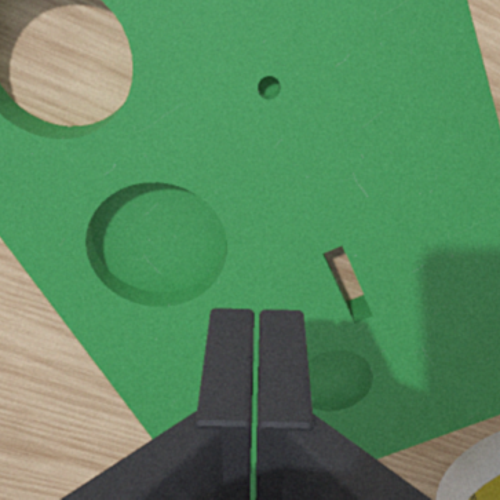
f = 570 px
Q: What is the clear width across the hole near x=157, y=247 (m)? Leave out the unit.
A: 0.037
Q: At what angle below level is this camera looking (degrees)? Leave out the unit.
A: 62
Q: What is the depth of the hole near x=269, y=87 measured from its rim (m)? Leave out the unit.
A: 0.005
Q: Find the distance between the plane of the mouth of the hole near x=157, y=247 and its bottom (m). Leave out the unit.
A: 0.008
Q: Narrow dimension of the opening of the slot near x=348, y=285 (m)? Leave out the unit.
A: 0.006
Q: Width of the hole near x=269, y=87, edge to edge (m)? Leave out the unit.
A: 0.006
